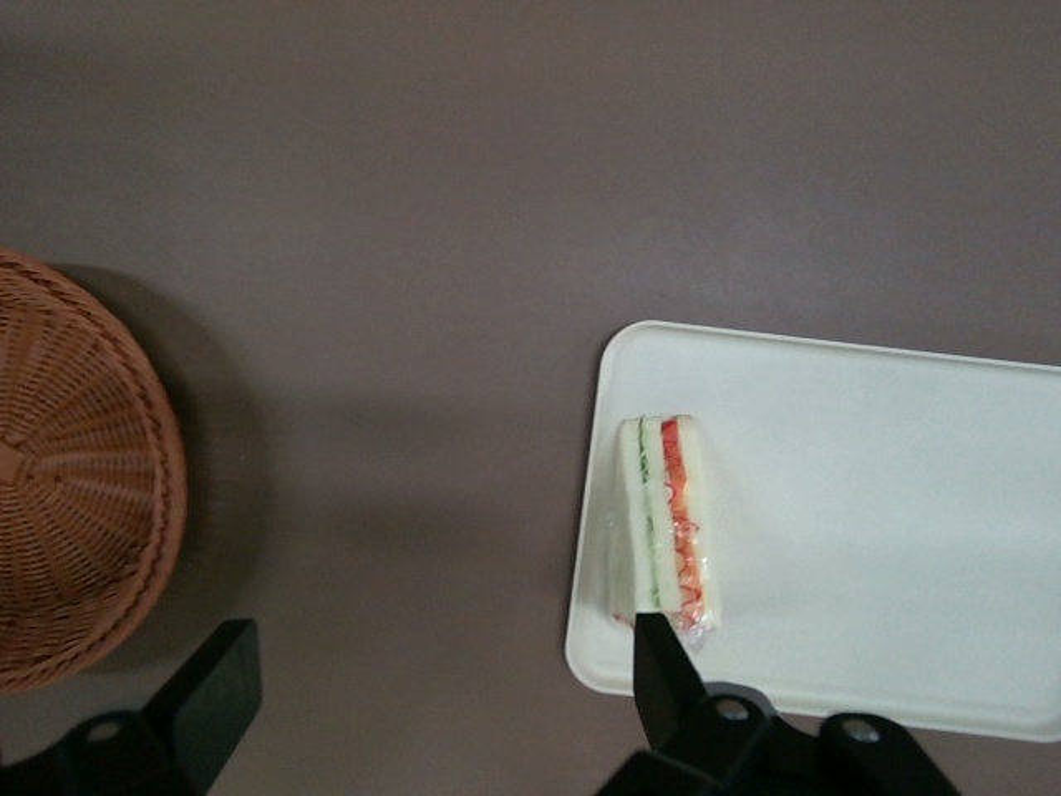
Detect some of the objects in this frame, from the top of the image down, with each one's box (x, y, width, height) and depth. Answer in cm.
1. brown wicker basket: [0, 247, 187, 446]; 44.7 cm
2. white tray: [565, 322, 496, 419]; 45.1 cm
3. wrapped sandwich: [608, 415, 111, 222]; 40.8 cm

